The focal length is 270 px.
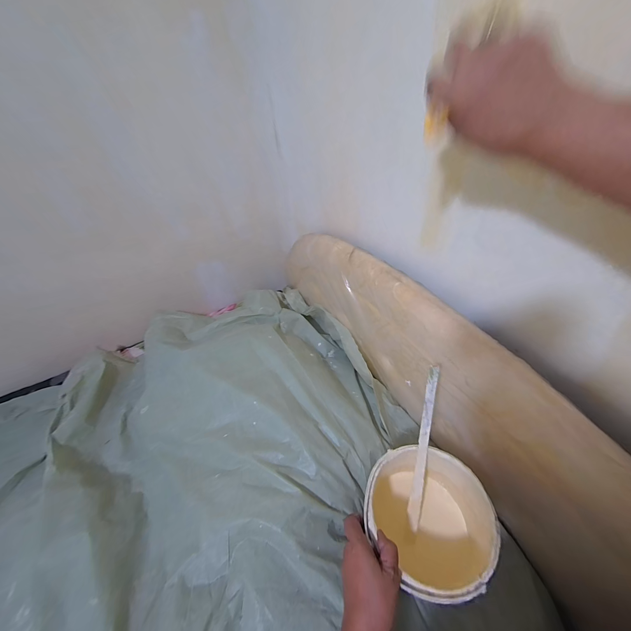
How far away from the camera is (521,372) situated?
1.266 feet

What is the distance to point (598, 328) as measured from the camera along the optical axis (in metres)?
0.34

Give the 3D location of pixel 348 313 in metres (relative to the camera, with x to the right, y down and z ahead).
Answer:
(0.094, -0.005, 0.755)

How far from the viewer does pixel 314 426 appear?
0.58 meters

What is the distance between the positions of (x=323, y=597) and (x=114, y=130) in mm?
1101

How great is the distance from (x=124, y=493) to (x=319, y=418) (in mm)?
426

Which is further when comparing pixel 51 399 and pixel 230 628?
pixel 51 399

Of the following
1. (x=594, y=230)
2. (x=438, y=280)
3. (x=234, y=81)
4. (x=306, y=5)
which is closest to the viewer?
(x=594, y=230)

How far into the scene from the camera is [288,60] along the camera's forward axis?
756mm

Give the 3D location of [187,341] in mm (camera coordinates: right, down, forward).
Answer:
(-399, 82, 827)

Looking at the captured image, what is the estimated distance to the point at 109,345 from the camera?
978mm

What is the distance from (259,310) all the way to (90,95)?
2.246ft

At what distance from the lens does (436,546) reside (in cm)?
45.5

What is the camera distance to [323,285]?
848mm

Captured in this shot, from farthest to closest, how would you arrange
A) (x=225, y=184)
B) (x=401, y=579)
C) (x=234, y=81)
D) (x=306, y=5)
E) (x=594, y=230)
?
(x=225, y=184) → (x=234, y=81) → (x=306, y=5) → (x=401, y=579) → (x=594, y=230)

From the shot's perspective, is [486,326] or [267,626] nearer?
[267,626]

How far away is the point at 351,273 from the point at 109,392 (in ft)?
2.67

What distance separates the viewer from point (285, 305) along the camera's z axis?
3.466 ft

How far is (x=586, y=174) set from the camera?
21.2cm

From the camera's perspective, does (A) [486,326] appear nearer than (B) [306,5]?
Yes

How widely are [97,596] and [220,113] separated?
1113 millimetres

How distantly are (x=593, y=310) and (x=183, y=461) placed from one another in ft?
2.43

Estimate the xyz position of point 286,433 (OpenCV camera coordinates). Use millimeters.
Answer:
(-60, 246, 555)
